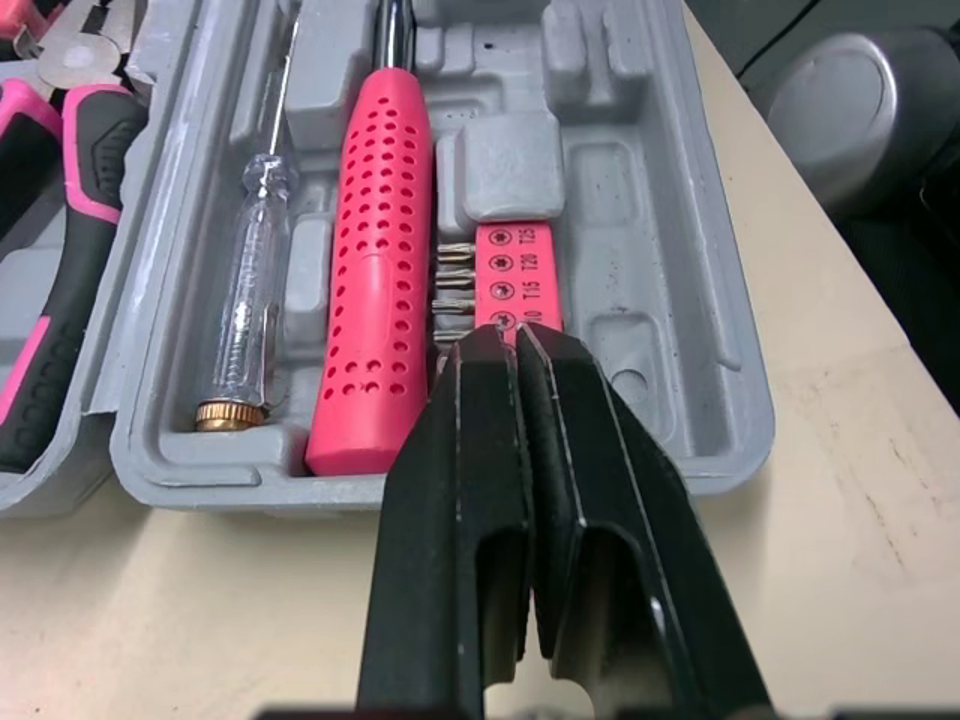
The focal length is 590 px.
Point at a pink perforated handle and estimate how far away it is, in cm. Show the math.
Location: (377, 270)
Edges: (331, 269), (428, 281)
Size in pixels = sqrt((428 - 331)^2 + (281 - 269)^2) = 98 px
Actual size: about 2.1 cm
Distance = focal length * actual size / size in pixels = 590 * 2.1 / 98 = 12.6 cm
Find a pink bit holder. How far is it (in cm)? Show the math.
Location: (518, 276)
Edges: (476, 283), (557, 283)
Size in pixels = 557 - 476 = 81 px
Actual size: about 1.7 cm
Distance = focal length * actual size / size in pixels = 590 * 1.7 / 81 = 12.4 cm
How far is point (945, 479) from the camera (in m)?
0.119
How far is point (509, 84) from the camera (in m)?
0.159
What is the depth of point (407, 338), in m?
0.117
